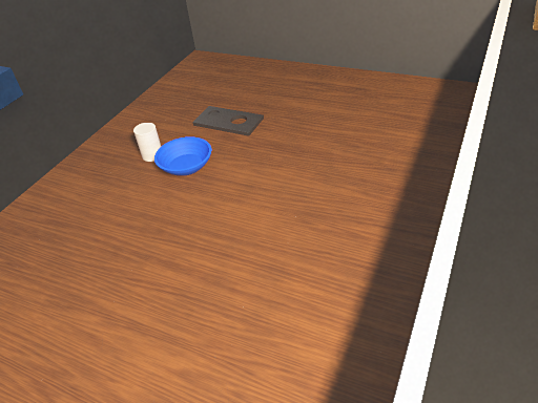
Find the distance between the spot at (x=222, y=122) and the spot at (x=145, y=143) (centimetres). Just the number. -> 19
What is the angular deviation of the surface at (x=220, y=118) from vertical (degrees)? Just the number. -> 86
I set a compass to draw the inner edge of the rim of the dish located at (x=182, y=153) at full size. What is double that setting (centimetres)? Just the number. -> 11
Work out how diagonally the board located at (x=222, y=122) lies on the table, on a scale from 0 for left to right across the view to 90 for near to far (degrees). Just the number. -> 25
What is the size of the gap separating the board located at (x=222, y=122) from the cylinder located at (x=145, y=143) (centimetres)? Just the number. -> 11
